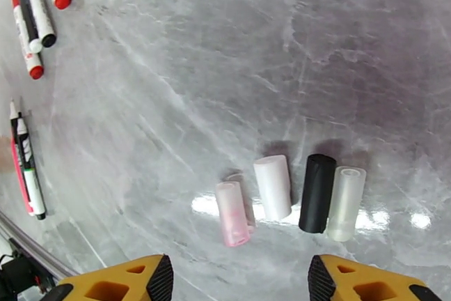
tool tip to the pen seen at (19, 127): 0.319 metres
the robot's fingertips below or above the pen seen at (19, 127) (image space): below
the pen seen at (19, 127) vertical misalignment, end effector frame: 0.044 metres down
